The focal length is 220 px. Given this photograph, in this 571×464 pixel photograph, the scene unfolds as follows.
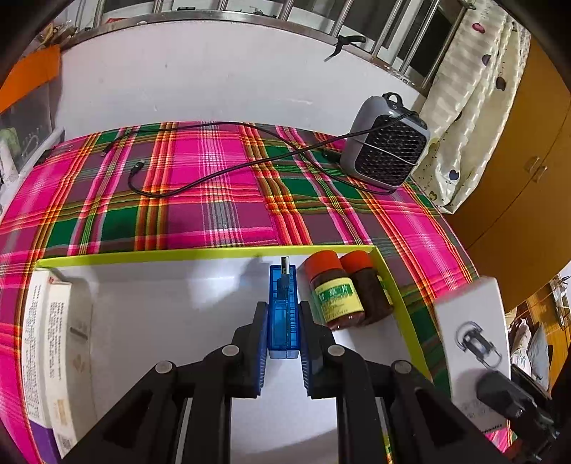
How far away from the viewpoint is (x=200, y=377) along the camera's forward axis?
0.205 feet

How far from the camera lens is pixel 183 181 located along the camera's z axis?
8.20 inches

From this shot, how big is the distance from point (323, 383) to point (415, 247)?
0.25 metres

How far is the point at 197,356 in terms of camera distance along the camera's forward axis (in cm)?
12.0

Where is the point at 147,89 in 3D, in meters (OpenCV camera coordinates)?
(-0.295, -0.349, 0.309)

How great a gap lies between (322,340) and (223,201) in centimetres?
16.4

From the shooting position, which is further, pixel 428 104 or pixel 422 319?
pixel 428 104

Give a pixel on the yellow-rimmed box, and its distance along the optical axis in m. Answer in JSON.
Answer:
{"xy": [214, 253], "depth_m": 0.136}

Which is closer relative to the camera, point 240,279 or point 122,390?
point 122,390

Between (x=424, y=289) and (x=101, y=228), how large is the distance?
1.127 feet

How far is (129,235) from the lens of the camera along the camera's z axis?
0.506 ft

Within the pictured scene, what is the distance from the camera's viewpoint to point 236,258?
0.14 m

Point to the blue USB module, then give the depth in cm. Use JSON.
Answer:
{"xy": [283, 303], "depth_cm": 11.7}

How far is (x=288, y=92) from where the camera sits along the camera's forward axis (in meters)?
0.44

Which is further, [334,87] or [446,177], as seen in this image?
[446,177]

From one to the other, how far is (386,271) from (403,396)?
127mm

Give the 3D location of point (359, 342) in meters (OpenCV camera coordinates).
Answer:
(0.061, 0.073, 0.155)

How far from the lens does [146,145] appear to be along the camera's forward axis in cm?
23.4

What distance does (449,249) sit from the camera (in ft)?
0.94
